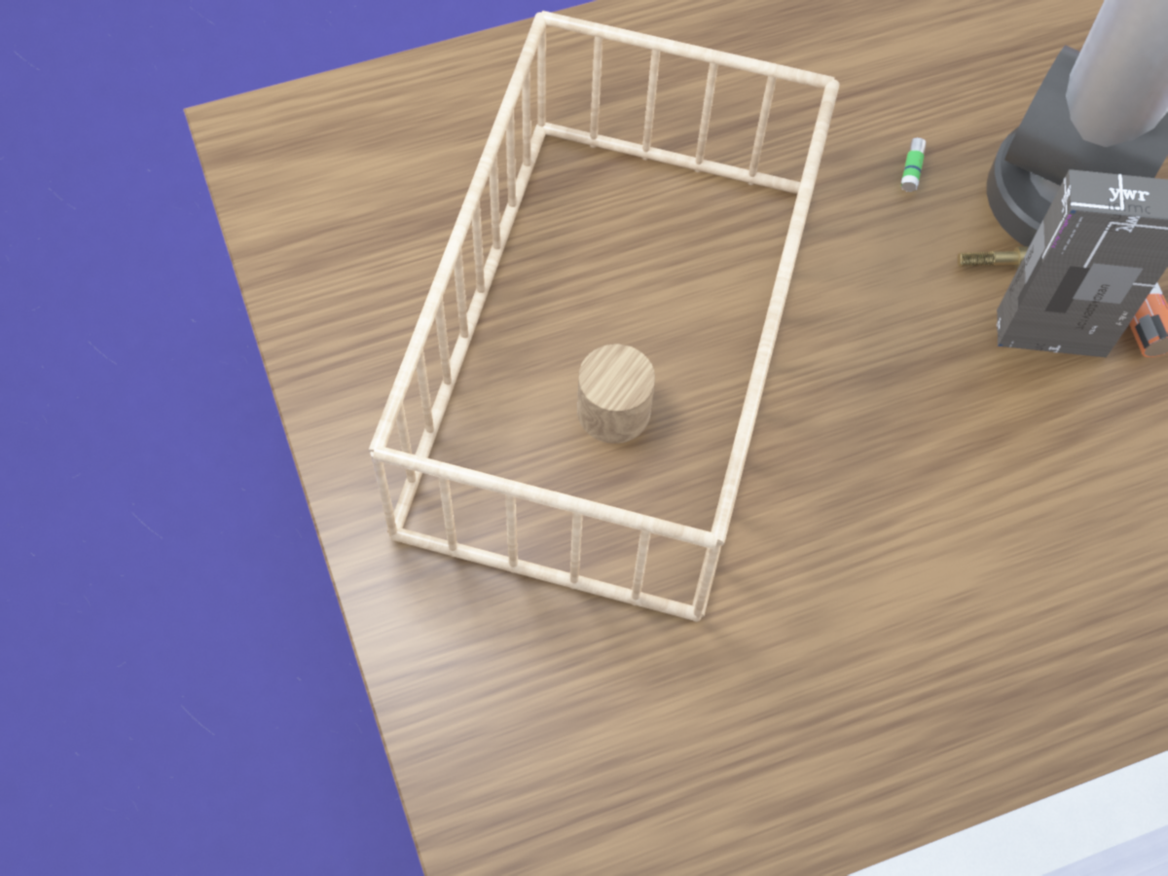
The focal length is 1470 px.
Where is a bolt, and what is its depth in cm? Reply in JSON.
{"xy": [993, 258], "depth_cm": 125.2}
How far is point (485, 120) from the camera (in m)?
1.322
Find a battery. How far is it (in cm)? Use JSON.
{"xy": [913, 164], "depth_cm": 129.4}
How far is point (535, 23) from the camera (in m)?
1.179
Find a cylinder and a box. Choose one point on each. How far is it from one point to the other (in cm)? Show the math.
Cylinder: pixel (615, 393), depth: about 113.4 cm
Box: pixel (1088, 265), depth: about 111.4 cm
Offset in the image plane: about 37.0 cm
Depth offset = 113.4 - 111.4 = 2.0 cm
Straight-line distance = sqrt(offset in the image plane^2 + depth offset^2) = sqrt(37.0^2 + 2.0^2) = 37.1 cm
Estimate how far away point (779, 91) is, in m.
1.346
